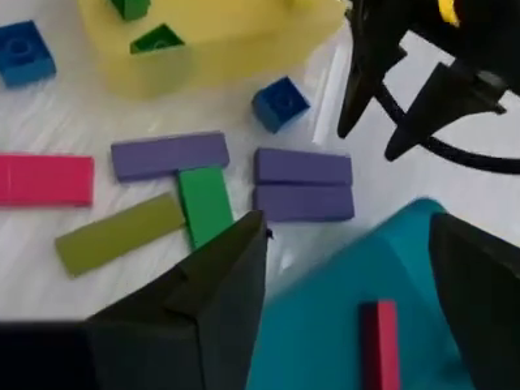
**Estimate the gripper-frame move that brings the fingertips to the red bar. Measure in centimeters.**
right: 4, down: 16, forward: 13

